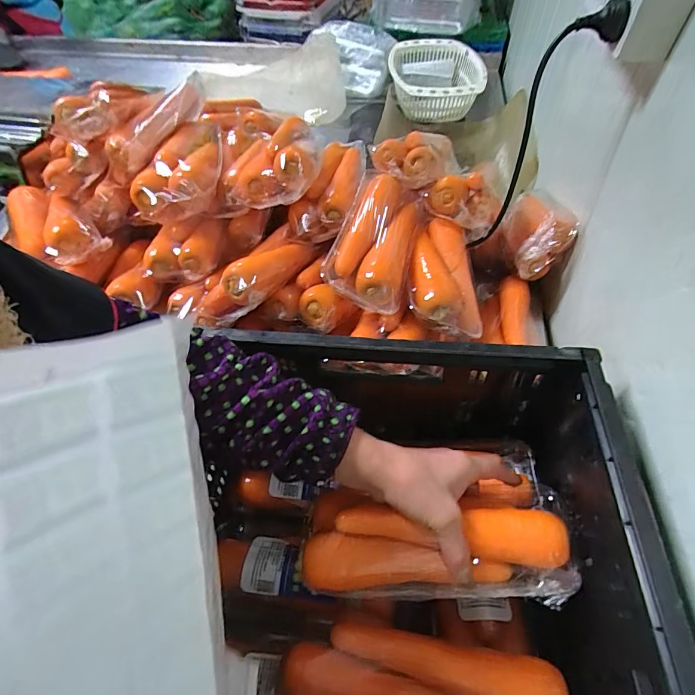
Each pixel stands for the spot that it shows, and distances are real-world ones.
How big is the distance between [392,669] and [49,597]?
329 millimetres

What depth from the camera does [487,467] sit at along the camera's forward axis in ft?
1.173

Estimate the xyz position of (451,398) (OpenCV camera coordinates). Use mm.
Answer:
(118, 57, 460)

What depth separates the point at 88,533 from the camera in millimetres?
115

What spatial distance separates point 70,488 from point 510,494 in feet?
1.225

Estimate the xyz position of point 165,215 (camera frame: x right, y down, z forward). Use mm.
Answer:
(-218, -159, 489)

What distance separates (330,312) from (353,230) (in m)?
0.104

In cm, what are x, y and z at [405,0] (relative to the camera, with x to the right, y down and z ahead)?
(17.5, -104.1, 122.2)

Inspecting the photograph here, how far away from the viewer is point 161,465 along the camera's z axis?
0.132 meters

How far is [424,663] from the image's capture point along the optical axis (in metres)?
0.335

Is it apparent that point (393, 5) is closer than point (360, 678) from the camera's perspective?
No

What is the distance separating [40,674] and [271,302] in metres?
0.388

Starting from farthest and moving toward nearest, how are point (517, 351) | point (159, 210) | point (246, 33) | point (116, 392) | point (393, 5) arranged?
point (246, 33), point (393, 5), point (159, 210), point (517, 351), point (116, 392)

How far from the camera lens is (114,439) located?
11.9cm

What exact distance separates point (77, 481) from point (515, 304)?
1.652 feet

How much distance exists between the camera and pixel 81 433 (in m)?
0.111

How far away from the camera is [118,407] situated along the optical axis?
119 millimetres

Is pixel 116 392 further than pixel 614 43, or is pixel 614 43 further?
pixel 614 43

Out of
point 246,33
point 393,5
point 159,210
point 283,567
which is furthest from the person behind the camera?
point 246,33

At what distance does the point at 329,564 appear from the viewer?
34.2 cm

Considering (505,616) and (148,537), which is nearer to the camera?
(148,537)

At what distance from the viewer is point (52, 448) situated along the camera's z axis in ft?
0.341

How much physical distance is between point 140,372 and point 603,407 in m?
0.360
